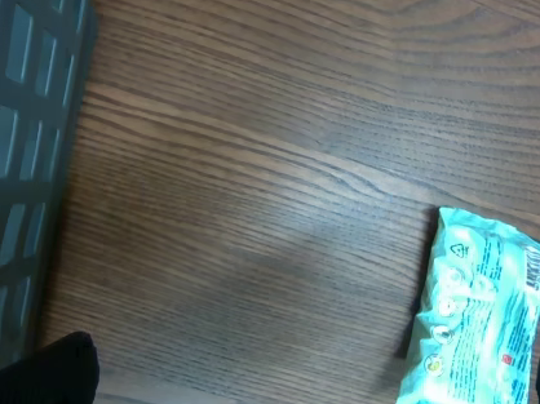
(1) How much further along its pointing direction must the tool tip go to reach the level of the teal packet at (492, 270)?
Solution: Around 5.4 in forward.
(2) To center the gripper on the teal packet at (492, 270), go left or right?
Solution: Right, I think.
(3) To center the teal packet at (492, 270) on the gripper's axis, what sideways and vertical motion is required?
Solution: Shift 4.3 in right and 2.8 in down.
